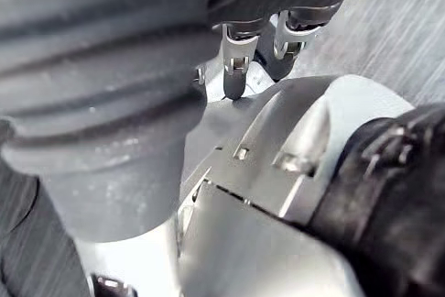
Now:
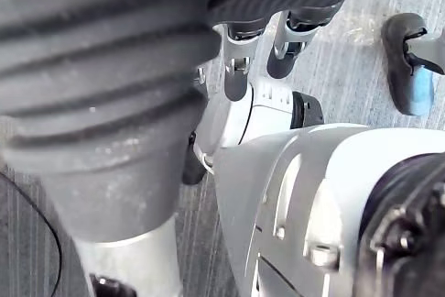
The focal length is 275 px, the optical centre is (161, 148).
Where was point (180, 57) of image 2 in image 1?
on the gripper
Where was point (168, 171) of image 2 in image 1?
on the gripper
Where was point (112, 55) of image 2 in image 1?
on the gripper
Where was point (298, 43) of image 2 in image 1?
on the gripper
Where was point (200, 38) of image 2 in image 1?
on the gripper
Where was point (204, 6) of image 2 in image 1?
on the gripper
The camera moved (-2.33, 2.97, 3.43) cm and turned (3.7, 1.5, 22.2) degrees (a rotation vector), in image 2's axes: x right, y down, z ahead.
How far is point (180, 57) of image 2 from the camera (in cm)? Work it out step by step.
Match in image 1: it moves with the camera, so can't triangulate
Depth by eye ~ 5.1 cm
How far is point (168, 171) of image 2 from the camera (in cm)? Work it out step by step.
Match in image 1: it moves with the camera, so can't triangulate
Depth by eye ~ 5.8 cm
